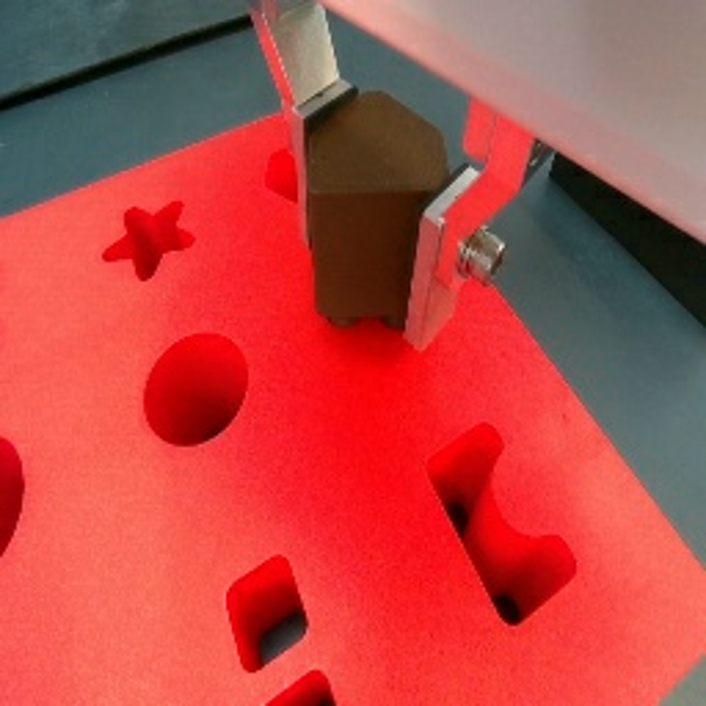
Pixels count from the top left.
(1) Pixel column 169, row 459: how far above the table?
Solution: It's 2.0in up.
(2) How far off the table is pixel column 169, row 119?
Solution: Its height is 0.0in.
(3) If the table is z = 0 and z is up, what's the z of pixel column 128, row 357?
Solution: Its height is 2.0in.
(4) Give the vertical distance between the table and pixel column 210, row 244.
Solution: Its height is 2.0in.
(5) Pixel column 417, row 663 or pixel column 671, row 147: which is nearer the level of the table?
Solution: Pixel column 417, row 663 is lower.
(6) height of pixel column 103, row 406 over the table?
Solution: Its height is 2.0in.
